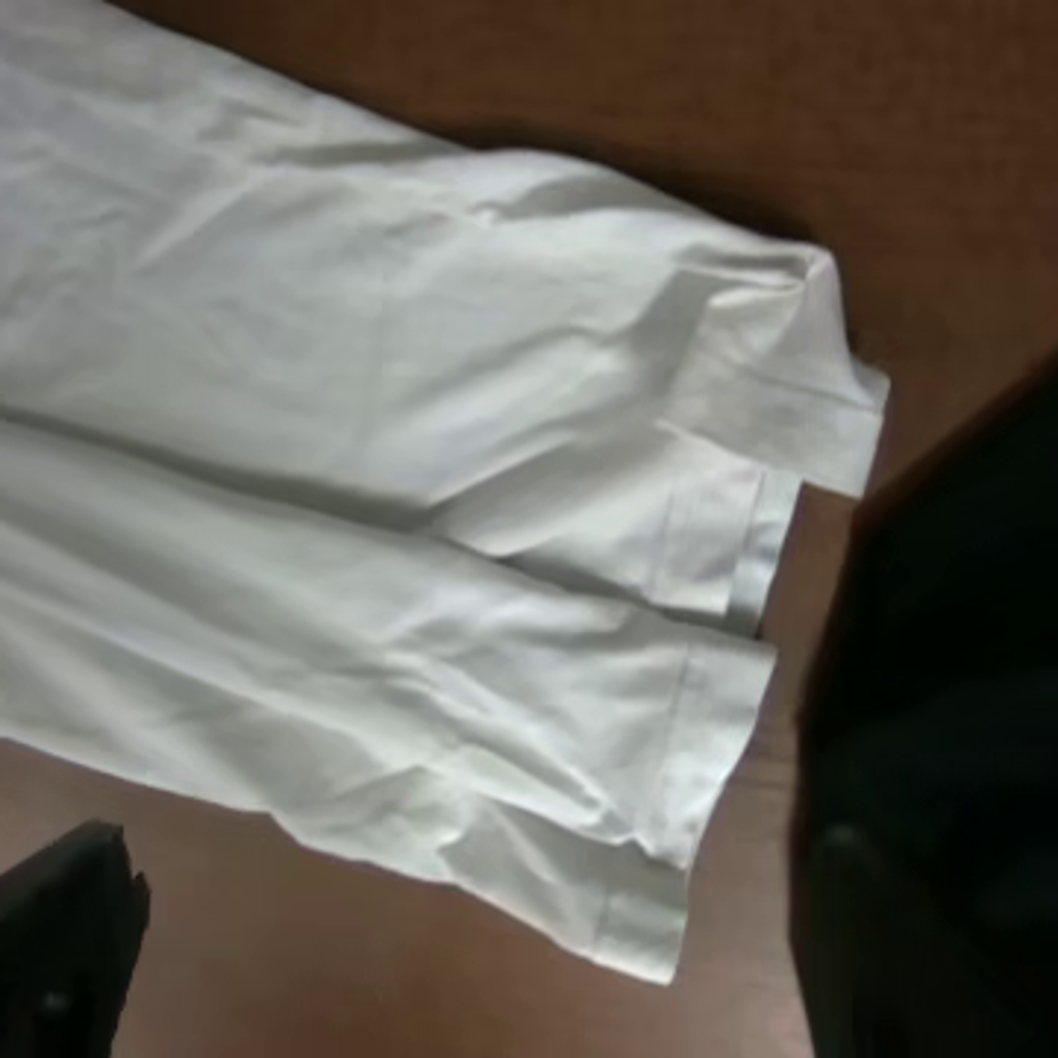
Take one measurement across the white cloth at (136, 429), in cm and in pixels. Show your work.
Actual size ≈ 24.9 cm
Opposite edges: (32, 745), (256, 70)
Size in the image = sqrt((256 - 32)^2 + (745 - 70)^2) = 711 px
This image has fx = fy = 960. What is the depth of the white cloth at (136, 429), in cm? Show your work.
Distance = focal length * actual size / size in the image = 960 * 24.9 / 711 = 33.6 cm
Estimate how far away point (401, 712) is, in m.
0.305
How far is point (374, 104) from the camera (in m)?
0.299
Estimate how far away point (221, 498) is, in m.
0.324
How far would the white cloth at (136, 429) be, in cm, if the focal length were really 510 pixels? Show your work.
Distance = focal length * actual size / size in the image = 510 * 24.9 / 711 = 17.9 cm
